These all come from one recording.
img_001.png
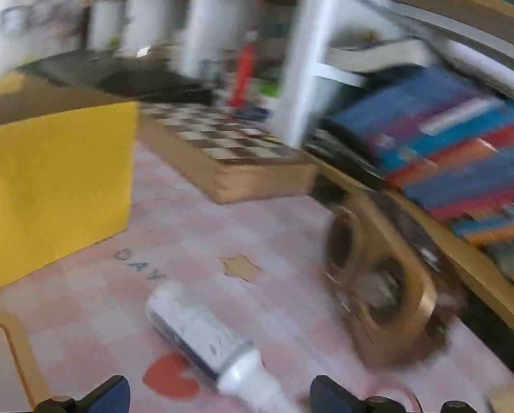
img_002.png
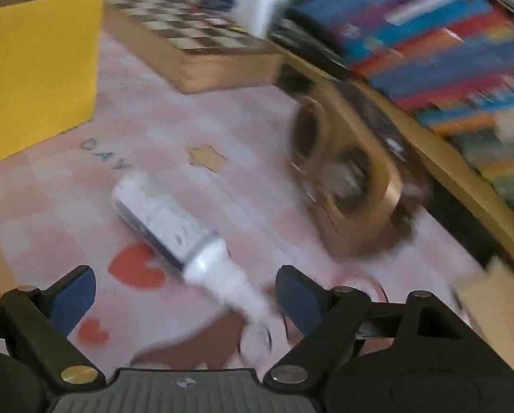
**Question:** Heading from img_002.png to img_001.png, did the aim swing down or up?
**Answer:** Up.

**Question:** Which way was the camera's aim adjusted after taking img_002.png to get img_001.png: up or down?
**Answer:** Up.

